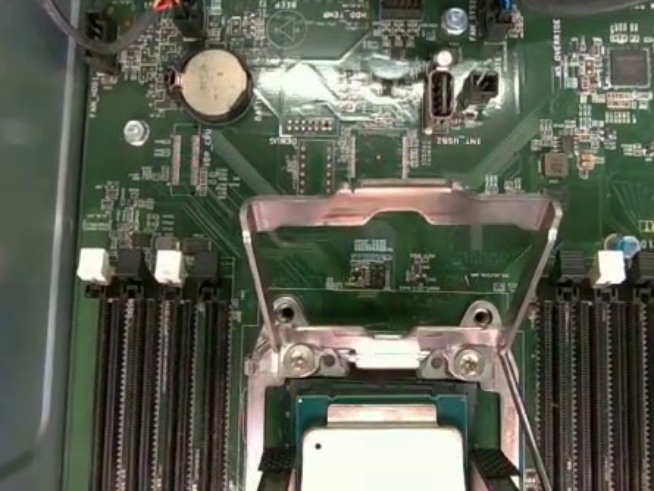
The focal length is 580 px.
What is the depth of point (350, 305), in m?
0.17
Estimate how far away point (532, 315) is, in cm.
16.4
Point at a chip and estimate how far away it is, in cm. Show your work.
Pixel: (628, 61)
Endpoints: (610, 67), (648, 67)
Size in pixels = 648 - 610 = 38 px
Actual size ≈ 1.1 cm
Depth = focal length * actual size / size in pixels = 580 * 1.1 / 38 = 16.8 cm
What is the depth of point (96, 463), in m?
0.16
